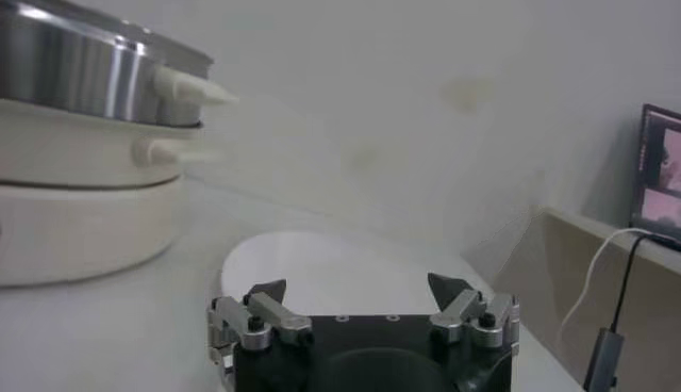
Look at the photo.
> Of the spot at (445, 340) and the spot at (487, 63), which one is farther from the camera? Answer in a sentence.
In terms of distance to the camera, between the spot at (487, 63) and the spot at (445, 340) the larger belongs to the spot at (487, 63).
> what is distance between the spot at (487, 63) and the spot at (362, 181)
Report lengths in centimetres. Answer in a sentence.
The actual distance between the spot at (487, 63) and the spot at (362, 181) is close to 33.9 cm.
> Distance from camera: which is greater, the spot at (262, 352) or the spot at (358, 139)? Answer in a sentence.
Between the spot at (262, 352) and the spot at (358, 139), the more distant from the lens is the spot at (358, 139).
